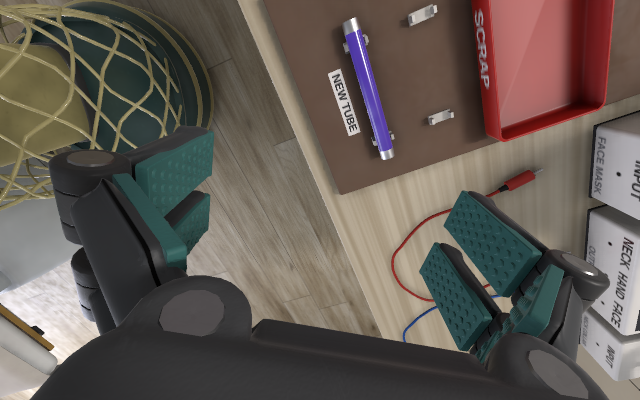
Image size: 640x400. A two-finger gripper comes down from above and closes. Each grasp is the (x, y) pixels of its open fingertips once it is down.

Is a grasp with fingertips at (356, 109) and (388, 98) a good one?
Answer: Yes

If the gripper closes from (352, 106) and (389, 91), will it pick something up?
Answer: Yes

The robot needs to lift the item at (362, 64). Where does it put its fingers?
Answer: [[352, 101], [386, 88]]

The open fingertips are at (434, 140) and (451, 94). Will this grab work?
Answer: Yes

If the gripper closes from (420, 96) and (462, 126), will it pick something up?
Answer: Yes

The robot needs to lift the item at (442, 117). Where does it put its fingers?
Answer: [[413, 126], [465, 106]]

